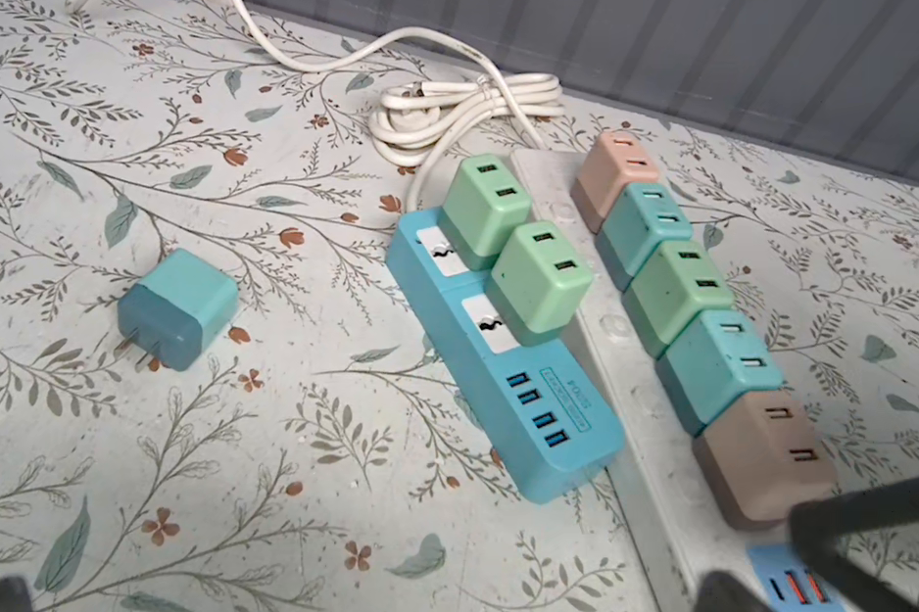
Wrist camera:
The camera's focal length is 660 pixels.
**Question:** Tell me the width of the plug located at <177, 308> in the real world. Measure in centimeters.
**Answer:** About 4.5 centimeters.

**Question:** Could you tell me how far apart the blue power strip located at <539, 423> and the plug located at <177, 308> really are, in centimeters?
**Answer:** About 17.8 centimeters.

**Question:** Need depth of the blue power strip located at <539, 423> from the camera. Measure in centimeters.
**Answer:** About 31.1 centimeters.

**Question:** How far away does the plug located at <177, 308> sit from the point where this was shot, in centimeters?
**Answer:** About 31.5 centimeters.

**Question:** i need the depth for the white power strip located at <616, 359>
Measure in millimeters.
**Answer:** About 345 millimeters.

